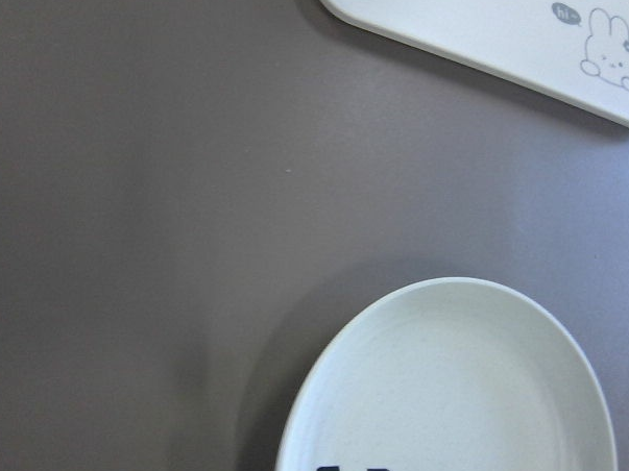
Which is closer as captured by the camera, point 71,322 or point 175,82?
point 71,322

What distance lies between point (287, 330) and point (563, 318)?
0.186 metres

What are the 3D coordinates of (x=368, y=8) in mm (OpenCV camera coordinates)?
(34, -141, 303)

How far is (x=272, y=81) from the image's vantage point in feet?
0.900

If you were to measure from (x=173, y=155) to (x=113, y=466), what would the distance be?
5.83 inches

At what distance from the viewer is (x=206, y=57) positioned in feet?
0.867

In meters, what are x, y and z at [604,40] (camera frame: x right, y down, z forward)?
(0.224, -0.151, 0.371)

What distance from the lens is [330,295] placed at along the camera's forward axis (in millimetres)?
262

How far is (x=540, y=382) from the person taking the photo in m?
0.284

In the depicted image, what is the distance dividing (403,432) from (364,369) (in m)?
0.041

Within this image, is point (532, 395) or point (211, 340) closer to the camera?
point (211, 340)

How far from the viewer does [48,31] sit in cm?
24.0

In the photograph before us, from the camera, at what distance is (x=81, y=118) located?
23.7 centimetres

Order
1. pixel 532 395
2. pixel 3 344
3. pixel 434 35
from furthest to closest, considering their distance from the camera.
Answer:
pixel 434 35 > pixel 532 395 > pixel 3 344

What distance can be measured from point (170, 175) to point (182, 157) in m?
0.011

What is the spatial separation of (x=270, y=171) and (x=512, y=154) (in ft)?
0.549

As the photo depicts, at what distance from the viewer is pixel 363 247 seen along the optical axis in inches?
10.80

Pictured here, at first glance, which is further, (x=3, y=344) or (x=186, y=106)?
(x=186, y=106)

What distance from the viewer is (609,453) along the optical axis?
27.3cm

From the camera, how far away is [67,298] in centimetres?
22.1

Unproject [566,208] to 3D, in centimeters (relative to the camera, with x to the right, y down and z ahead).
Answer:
(17.2, -1.8, 32.9)

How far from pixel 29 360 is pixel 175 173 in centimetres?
10.7

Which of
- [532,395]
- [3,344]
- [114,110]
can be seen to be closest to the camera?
[3,344]
